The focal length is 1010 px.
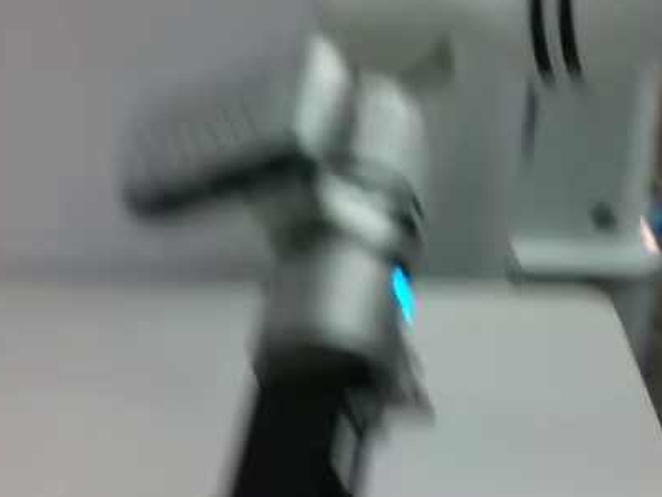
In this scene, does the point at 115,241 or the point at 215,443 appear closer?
the point at 215,443

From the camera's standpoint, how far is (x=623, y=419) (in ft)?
2.206

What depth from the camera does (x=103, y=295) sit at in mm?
844

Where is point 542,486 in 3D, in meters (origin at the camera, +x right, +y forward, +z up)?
(0.127, 0.613, -0.144)

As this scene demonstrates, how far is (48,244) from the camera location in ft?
2.827

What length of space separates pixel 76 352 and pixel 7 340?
0.199 ft

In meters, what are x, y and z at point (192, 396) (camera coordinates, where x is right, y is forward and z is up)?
(-0.097, 0.706, -0.105)

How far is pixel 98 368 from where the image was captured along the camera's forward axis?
0.742m

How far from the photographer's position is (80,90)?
799mm

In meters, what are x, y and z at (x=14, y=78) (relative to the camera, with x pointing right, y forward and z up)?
(-0.248, 0.792, 0.133)

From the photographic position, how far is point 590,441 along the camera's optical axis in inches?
25.69

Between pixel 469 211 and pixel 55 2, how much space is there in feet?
1.251

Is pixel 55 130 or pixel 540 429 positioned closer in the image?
pixel 540 429

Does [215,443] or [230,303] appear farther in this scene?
[230,303]

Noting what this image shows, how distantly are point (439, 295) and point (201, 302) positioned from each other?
0.646 feet

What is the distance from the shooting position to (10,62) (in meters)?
0.785

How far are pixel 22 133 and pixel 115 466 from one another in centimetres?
31.1

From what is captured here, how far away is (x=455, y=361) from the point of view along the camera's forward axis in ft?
2.429

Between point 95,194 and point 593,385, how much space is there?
427 millimetres

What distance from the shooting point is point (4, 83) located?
0.793m
